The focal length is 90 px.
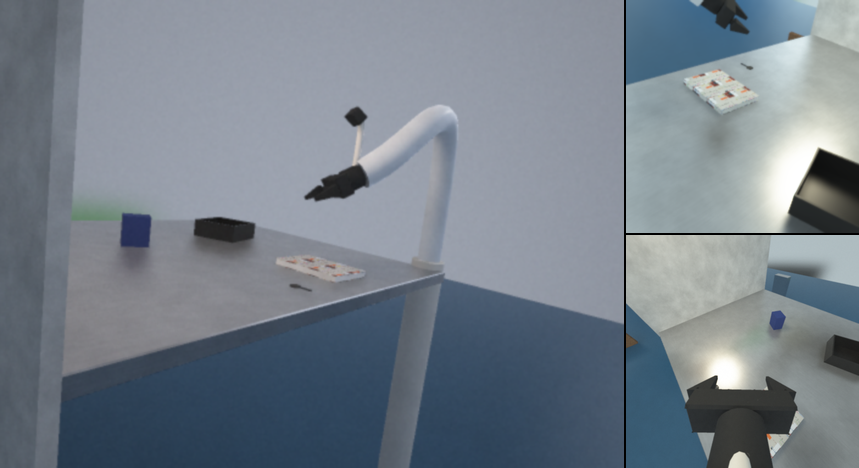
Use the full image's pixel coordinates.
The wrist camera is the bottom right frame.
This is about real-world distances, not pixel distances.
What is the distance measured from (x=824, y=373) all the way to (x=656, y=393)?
1.64 metres

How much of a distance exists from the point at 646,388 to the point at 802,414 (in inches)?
67.20

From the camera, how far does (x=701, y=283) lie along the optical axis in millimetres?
524

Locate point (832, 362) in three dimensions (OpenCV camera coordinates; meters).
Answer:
(0.335, 0.039, 0.351)

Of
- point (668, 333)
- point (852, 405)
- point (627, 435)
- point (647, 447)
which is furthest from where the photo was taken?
point (627, 435)

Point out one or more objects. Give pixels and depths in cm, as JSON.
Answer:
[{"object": "block", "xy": [777, 320], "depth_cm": 45.3}, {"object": "tray", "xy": [843, 351], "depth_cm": 39.4}]

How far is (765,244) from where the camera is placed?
0.61m

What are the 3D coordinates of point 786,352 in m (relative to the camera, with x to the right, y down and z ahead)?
(0.189, 0.004, 0.409)

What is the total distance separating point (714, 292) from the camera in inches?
23.44

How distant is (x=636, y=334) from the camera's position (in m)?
1.89

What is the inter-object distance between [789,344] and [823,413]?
26.6 cm

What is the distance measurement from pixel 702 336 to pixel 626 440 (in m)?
1.36

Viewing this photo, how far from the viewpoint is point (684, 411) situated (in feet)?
3.38

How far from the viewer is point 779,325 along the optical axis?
1.585ft

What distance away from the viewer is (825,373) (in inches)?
13.54

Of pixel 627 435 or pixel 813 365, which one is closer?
pixel 813 365

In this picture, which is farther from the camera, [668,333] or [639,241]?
[668,333]

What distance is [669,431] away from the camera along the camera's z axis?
0.93 meters
